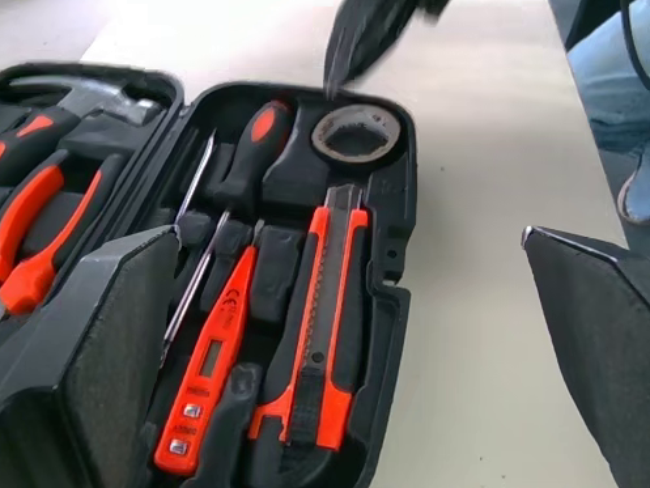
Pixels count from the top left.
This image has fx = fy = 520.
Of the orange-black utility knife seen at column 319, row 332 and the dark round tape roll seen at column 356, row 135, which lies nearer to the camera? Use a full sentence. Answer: Of the orange-black utility knife seen at column 319, row 332 and the dark round tape roll seen at column 356, row 135, the shallower in depth is the orange-black utility knife.
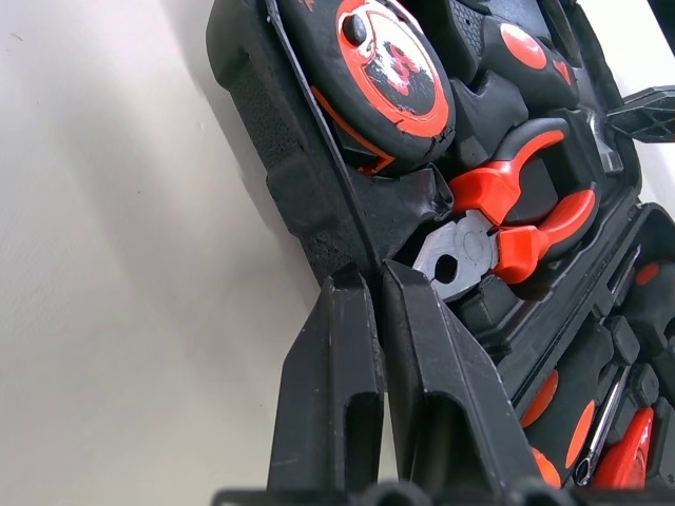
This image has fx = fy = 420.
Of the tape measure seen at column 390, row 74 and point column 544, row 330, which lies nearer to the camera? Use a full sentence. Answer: Of the tape measure seen at column 390, row 74 and point column 544, row 330, the shallower in depth is the tape measure seen at column 390, row 74.
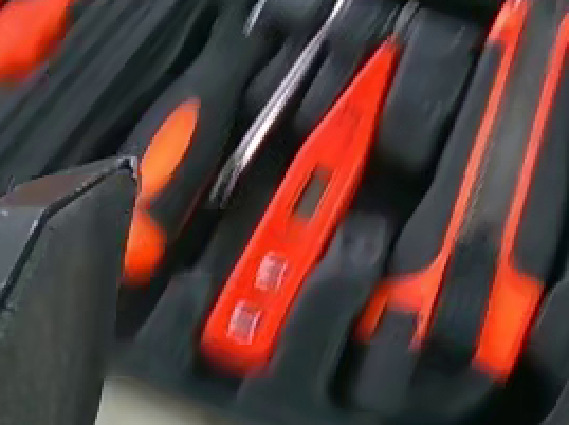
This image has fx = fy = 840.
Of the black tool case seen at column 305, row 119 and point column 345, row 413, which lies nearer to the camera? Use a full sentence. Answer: Of the black tool case seen at column 305, row 119 and point column 345, row 413, the shallower in depth is point column 345, row 413.
